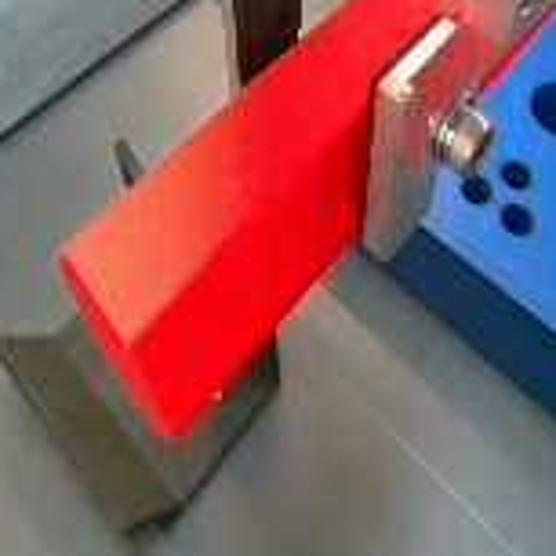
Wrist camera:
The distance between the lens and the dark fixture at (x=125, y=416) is 12.8 inches.
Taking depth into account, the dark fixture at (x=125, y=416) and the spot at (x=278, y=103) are 9.2 inches apart.
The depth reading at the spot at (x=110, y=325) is 4.1 inches.
